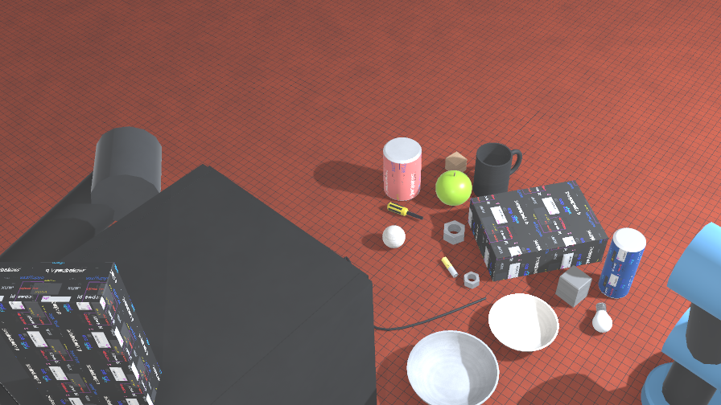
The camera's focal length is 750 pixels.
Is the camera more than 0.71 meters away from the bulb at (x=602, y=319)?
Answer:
yes
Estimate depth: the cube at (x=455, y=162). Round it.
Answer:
Looks like 1.5 meters.
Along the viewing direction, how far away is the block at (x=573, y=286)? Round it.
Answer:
1.3 meters, roughly.
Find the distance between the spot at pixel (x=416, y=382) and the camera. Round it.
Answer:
Maybe 1.2 meters.
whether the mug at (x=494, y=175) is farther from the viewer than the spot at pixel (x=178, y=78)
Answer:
no
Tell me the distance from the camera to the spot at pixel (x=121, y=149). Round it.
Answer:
It's about 1.0 meters away.
